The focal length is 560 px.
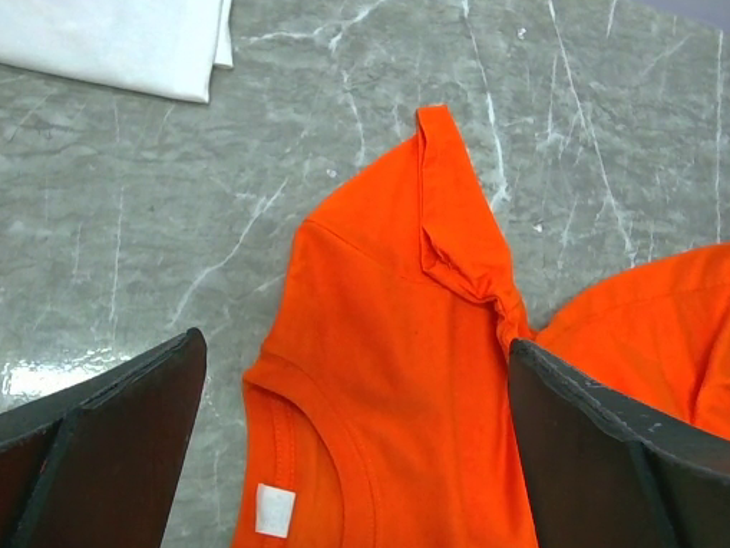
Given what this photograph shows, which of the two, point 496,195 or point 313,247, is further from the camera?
point 496,195

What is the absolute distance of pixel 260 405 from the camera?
0.346m

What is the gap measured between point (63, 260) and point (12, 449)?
301 mm

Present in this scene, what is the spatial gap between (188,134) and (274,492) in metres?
0.244

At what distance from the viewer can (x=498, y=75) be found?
1.645ft

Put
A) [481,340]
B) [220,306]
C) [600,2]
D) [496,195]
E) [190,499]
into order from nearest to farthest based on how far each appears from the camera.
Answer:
[190,499] < [220,306] < [481,340] < [496,195] < [600,2]

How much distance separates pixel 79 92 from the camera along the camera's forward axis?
376mm

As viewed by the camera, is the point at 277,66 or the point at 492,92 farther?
the point at 492,92

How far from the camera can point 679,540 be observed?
0.211ft

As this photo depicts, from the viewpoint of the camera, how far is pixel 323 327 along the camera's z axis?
1.210 feet

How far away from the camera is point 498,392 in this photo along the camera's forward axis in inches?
15.71

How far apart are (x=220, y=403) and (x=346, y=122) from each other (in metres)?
0.229

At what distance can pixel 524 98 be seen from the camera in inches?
19.77

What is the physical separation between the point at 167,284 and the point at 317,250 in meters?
0.100

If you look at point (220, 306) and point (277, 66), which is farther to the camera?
point (277, 66)

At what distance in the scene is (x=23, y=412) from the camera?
9.3 cm

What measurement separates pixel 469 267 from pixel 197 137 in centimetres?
21.4

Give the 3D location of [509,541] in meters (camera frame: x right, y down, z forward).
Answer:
(0.097, 0.179, 0.368)

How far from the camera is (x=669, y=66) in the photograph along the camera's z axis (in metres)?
0.583

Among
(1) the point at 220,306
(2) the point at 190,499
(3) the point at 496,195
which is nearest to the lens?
(2) the point at 190,499

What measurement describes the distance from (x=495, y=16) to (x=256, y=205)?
306 mm

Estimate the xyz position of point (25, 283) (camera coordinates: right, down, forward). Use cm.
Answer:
(-20.0, 0.6, 33.1)

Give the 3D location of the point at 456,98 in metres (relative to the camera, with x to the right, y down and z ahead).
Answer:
(0.078, -0.149, 0.478)
